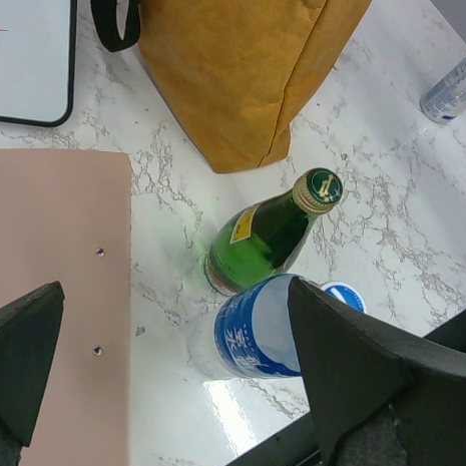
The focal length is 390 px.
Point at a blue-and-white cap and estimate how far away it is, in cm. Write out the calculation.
Pixel: (354, 296)
Endpoints: (327, 283), (365, 305)
Size in pixels = sqrt((365 - 327)**2 + (305 - 283)**2) = 44 px
Physical size ~ 2.1 cm
Depth = focal length * physical size / size in pixels = 390 * 2.1 / 44 = 18.6 cm
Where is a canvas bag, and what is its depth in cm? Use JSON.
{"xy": [236, 65], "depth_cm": 33.7}
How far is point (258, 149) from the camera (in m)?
0.41
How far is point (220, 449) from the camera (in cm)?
34.9
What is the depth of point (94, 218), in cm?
37.4
